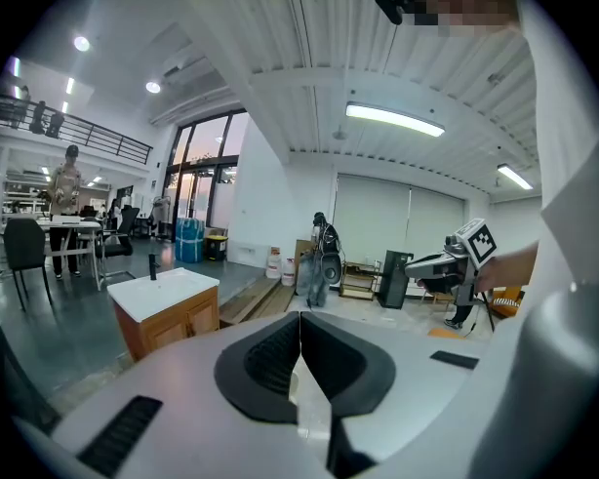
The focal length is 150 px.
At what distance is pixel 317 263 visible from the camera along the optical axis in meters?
2.239

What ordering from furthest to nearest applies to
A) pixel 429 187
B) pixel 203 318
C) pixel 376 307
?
pixel 429 187 > pixel 376 307 > pixel 203 318

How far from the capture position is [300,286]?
2.564m

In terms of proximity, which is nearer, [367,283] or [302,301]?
[302,301]

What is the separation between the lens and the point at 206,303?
0.813m

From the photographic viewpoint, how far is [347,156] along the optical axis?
2.834 meters

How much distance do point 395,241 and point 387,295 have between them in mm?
1234

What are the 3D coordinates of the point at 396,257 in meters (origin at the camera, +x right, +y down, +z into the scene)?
(1.741, 0.312, 2.355)

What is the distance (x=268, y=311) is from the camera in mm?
1776

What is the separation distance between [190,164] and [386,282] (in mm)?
6052

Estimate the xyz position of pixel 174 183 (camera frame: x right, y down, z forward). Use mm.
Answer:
(-4163, -1871, 3850)

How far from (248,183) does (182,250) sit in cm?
201.8

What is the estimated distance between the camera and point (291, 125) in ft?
6.762

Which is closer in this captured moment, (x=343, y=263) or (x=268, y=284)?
(x=268, y=284)

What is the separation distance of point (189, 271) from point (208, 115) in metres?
5.703

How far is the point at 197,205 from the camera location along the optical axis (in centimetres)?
375.2

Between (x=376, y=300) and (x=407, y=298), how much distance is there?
91.9 centimetres

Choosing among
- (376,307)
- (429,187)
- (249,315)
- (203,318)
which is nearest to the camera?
(203,318)

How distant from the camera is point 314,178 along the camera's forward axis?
119.14 inches

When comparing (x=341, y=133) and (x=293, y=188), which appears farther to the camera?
(x=293, y=188)

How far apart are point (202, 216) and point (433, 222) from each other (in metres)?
5.992

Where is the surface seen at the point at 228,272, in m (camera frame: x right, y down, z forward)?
(-1.283, 0.602, 2.485)

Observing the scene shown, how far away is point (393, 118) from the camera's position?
1163 millimetres
